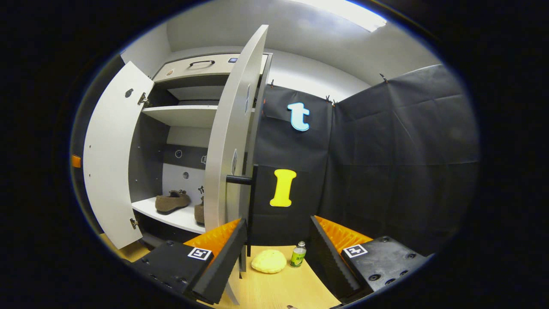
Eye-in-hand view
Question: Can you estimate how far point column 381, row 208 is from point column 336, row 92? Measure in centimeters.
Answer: approx 131.7 cm

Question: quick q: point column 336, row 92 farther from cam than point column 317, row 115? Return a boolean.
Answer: True

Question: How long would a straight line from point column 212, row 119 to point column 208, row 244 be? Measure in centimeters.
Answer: Approximately 53.9 cm.

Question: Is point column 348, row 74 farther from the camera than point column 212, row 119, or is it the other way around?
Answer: I'd go with point column 348, row 74.

